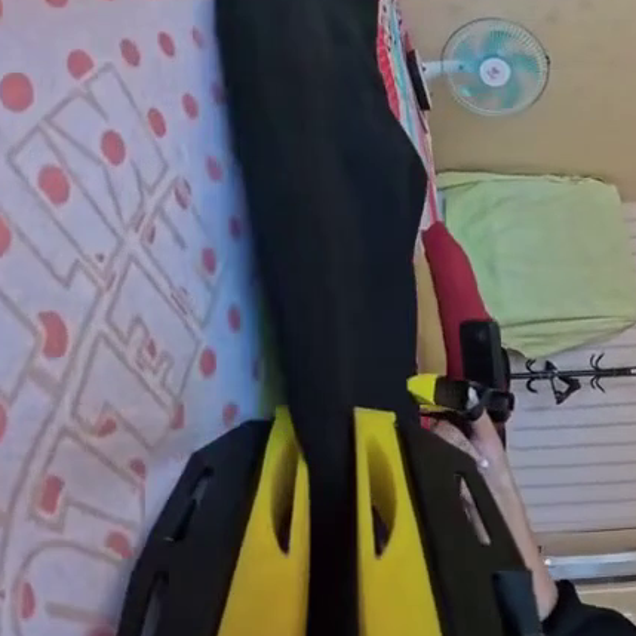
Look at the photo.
Of the point at column 20, row 444 and the point at column 595, row 386, which sits deeper in the scene?
the point at column 595, row 386
Of the point at column 627, row 366 and the point at column 70, row 556, which sits deeper in the scene?
the point at column 627, row 366
Of the point at column 98, row 82 and the point at column 40, row 630, which sits deeper in the scene?
the point at column 98, row 82
So how far away from us is the point at column 561, row 414 in this picture in cm?
235.6 cm
What's the 3D distance the point at column 40, row 630 to the point at column 627, row 366 in cm?
297.9 cm
Please compute the straight-line distance between the point at column 98, row 82 and the point at column 595, row 386. Measure in cm.
287.9 cm
